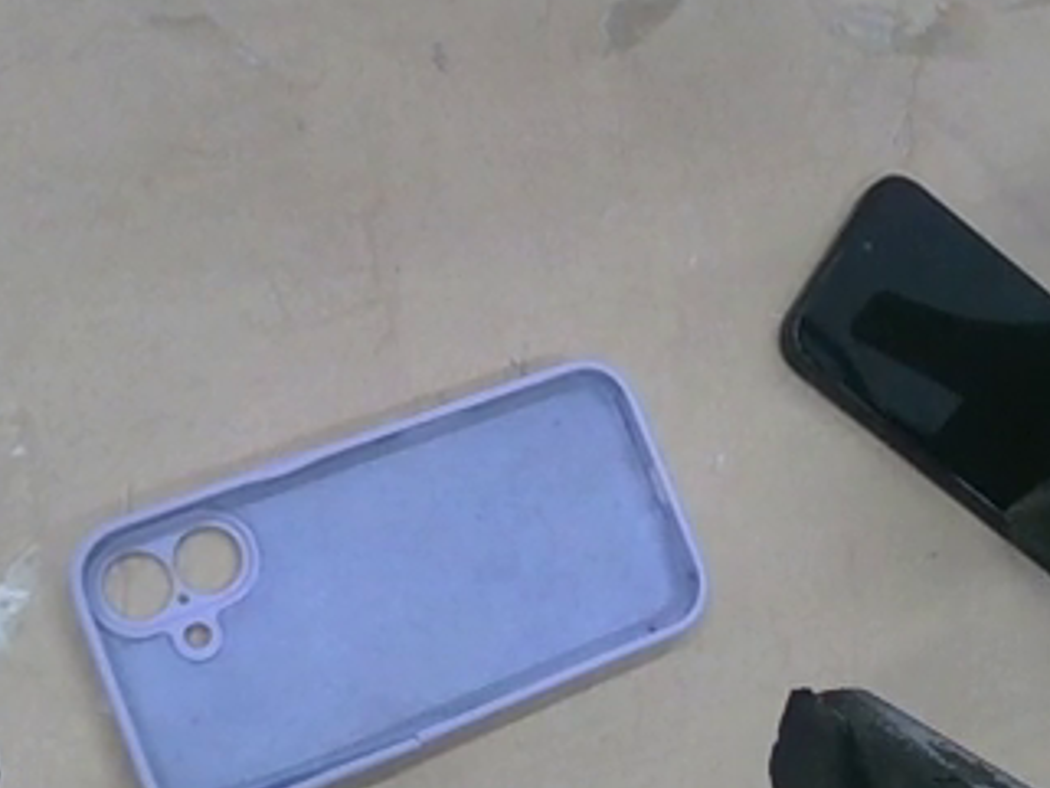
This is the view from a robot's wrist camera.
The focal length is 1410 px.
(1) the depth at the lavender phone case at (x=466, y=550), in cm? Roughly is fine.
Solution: 36
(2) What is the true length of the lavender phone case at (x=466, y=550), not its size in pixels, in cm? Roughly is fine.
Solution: 15
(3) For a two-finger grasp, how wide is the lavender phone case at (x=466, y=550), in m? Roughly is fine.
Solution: 0.08
